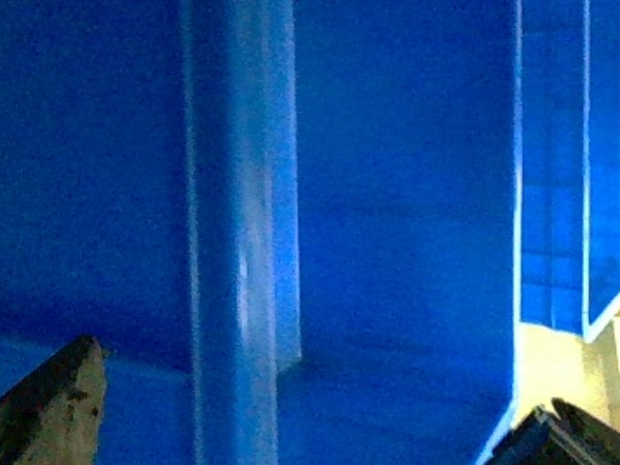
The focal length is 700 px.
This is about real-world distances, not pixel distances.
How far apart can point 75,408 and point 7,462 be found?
0.012 meters

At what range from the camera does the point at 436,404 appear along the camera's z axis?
0.476 m

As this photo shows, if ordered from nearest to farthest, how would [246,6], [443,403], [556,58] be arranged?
[246,6], [443,403], [556,58]

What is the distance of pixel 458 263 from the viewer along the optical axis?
1.669 ft

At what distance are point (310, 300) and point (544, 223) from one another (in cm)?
26.8

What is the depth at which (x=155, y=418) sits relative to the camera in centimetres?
19.0

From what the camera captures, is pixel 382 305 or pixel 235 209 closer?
pixel 235 209

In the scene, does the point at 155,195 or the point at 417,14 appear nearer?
the point at 155,195

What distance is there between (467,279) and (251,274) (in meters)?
0.360

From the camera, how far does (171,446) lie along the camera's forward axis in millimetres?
189

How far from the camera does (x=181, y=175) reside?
17.5 centimetres

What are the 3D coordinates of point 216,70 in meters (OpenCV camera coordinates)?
(-0.022, -0.038, 0.162)

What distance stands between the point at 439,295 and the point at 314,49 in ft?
0.685

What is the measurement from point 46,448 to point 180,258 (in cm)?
10.0

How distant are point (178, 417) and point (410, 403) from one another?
314mm

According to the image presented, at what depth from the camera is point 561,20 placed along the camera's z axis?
64.6 cm

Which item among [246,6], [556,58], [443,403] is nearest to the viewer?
[246,6]

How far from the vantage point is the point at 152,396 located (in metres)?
0.190

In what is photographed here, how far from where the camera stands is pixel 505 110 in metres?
0.485

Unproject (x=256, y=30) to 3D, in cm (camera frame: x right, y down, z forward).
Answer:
(-1.3, -5.0, 16.9)

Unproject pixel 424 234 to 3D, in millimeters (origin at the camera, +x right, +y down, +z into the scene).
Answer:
(84, 1, 515)

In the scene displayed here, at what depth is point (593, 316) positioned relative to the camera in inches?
28.18

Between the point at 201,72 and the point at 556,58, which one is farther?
the point at 556,58
